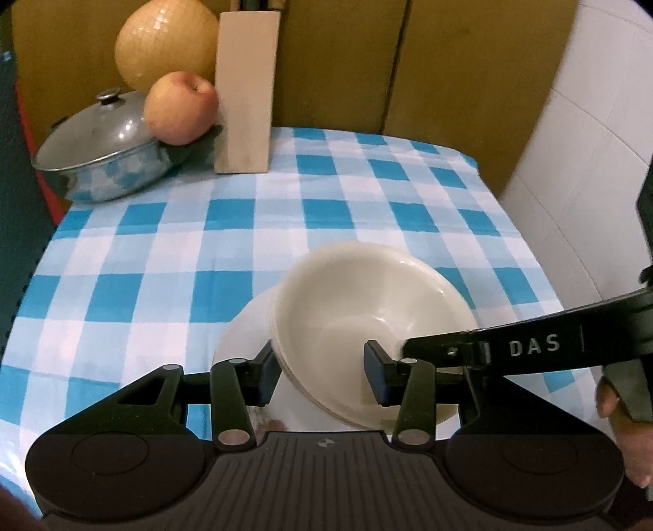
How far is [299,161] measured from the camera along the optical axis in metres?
0.41

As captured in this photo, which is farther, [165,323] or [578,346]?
[165,323]

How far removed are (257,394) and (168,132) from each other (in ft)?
0.88

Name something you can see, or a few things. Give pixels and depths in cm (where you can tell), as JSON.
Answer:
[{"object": "lidded pot", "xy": [102, 163], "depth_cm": 24.8}, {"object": "wooden knife block", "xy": [245, 102], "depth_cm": 31.5}, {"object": "tiled wall", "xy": [592, 163]}, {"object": "white plate", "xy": [241, 339], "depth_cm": 21.8}, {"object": "apple", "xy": [180, 108], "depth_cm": 23.2}, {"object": "large yellow fruit", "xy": [167, 41], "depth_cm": 23.3}]

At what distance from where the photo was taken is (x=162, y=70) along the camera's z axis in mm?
259

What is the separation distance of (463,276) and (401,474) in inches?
11.96

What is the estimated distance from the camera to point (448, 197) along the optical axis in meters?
0.42

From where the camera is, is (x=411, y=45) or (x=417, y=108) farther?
(x=417, y=108)

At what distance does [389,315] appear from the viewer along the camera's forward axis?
184 mm

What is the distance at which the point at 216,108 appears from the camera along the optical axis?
10.66 inches

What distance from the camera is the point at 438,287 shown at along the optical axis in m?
0.17

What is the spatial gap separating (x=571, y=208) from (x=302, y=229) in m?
0.54

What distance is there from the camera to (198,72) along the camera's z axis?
0.28 meters

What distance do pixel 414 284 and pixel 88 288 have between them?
0.29 m

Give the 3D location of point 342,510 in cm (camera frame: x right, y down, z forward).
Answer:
(0.3, 3.9, 4.0)

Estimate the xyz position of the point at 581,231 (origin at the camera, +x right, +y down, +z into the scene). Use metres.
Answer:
(0.498, -0.088, 0.435)

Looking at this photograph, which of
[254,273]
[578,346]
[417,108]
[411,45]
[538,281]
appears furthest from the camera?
[417,108]

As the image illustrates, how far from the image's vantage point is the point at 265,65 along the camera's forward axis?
0.953ft
